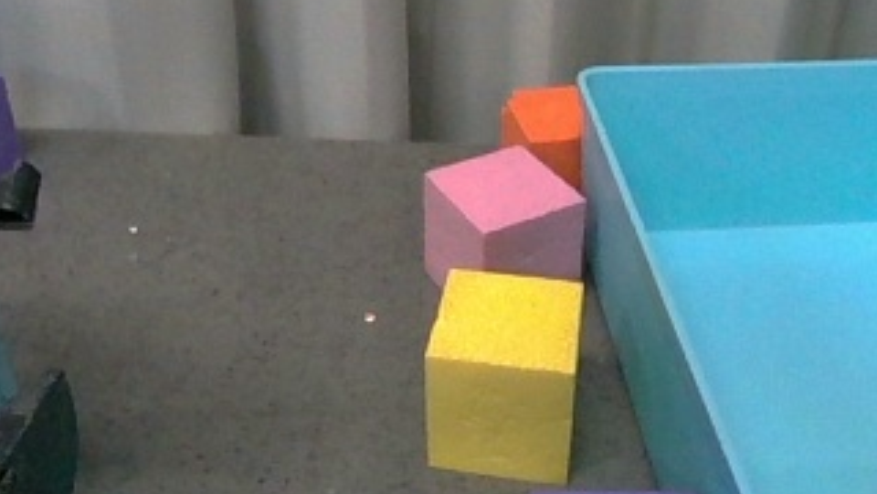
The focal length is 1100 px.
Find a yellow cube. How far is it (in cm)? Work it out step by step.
Pixel: (505, 341)
Opposite edges: (490, 474), (510, 275)
Apparent size = sqrt((510 - 490)^2 + (474 - 275)^2) = 200 px
Physical size: about 8.4 cm
Distance from the camera = focal length * physical size / apparent size = 1100 * 8.4 / 200 = 46.2 cm
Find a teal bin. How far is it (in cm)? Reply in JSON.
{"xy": [829, 245], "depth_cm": 60.1}
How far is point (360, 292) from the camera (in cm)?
57.2
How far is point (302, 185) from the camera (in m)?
0.66
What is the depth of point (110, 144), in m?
0.70
